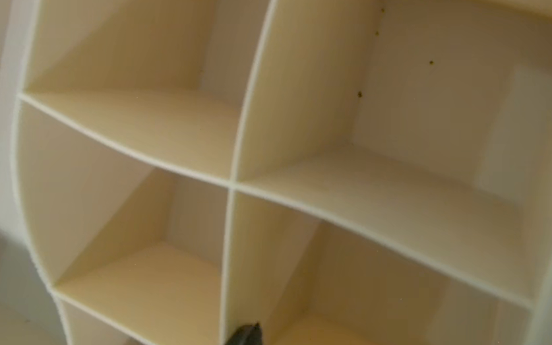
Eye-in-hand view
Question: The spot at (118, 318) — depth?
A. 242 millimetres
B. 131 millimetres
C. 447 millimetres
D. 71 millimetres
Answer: B

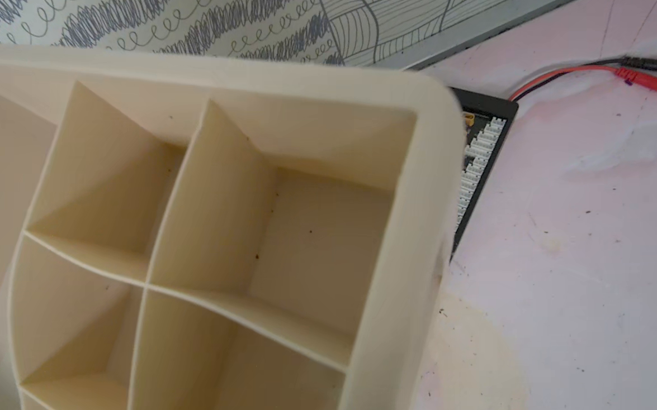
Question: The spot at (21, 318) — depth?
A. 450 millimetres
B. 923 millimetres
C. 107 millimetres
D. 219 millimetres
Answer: C

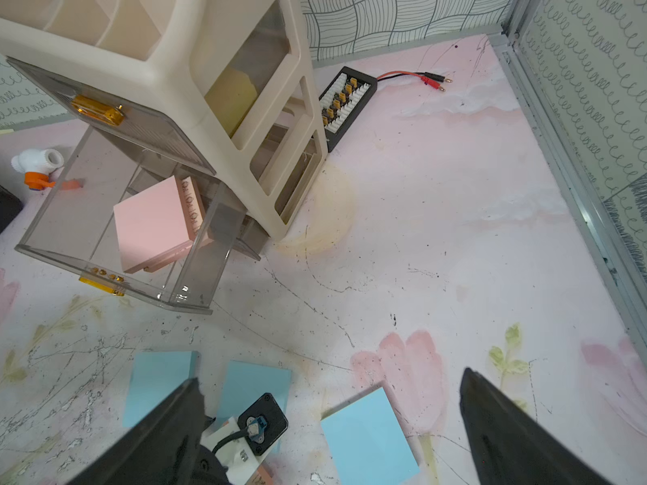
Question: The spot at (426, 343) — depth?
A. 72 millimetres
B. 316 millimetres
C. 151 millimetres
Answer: B

